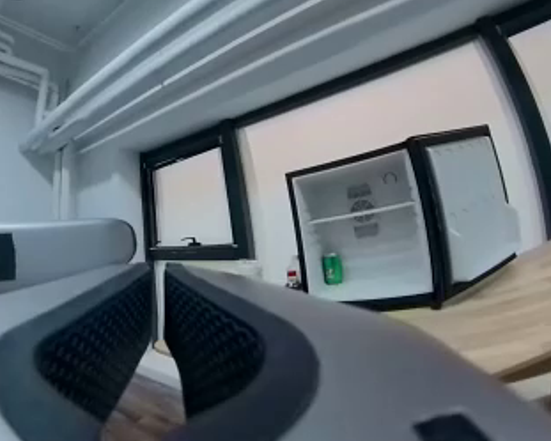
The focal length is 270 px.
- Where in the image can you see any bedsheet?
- I can't tell, because I don't see any bedsheet.
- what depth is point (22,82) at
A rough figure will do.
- I'd say 1.5 m.
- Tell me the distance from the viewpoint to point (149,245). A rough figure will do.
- It's roughly 2.1 m from the lens.
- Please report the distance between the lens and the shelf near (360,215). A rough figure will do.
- It's 1.1 m away.
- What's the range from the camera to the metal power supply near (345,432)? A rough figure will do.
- I can't answer that: there isn't a metal power supply in the photo.
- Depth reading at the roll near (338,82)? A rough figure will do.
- I can't spot any roll.
